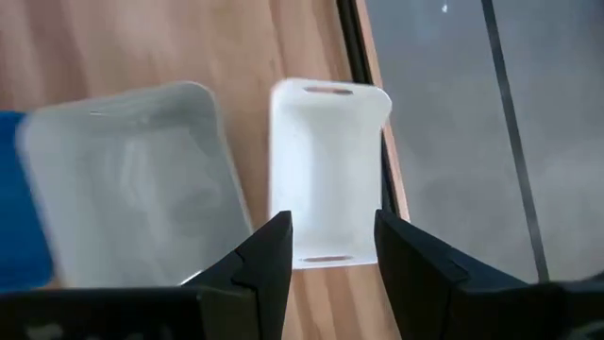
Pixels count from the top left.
Comparing the spot at [542, 43] with the spot at [135, 102], the object at greater depth is the spot at [542, 43].
The picture puts the spot at [515, 188] at a depth of 179 cm.
The range offset of the spot at [159, 154] beyond the spot at [529, 299] is 31 cm.
Going straight from the spot at [240, 96] to the spot at [529, 299] covers 39 cm.
